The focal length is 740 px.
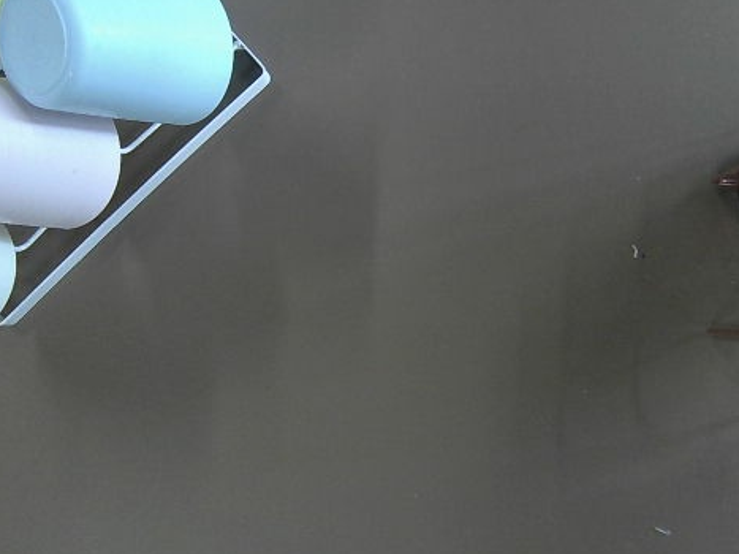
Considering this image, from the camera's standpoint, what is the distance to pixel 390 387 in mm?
449

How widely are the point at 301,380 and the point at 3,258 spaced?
0.178 metres

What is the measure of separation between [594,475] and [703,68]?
25.5 centimetres

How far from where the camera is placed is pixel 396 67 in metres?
0.458

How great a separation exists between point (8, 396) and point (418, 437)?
0.259m

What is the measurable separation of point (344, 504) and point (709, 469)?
0.714 ft

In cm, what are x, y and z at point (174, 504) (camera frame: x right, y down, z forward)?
(-11.9, 13.9, 45.7)

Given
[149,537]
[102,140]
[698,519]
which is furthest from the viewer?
[149,537]

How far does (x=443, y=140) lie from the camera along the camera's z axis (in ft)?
1.487

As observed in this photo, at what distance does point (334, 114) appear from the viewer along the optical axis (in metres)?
0.460

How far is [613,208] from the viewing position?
0.442 m

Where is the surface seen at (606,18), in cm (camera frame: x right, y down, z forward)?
(14.6, -16.0, 44.8)

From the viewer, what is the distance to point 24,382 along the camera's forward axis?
0.470 metres

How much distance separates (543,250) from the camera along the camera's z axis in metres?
0.444

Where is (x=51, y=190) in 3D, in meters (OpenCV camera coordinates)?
(-0.150, -0.041, 0.350)

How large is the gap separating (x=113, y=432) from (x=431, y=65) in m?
0.302

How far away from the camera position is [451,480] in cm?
44.3

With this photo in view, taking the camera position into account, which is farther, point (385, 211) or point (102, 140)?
point (385, 211)

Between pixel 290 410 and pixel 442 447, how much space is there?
0.095 metres

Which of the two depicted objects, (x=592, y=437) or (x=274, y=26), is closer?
(x=592, y=437)

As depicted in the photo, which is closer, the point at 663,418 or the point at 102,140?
the point at 102,140

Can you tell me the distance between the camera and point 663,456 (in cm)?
43.3

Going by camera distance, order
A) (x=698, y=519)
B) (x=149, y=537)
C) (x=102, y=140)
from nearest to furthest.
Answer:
(x=102, y=140) → (x=698, y=519) → (x=149, y=537)
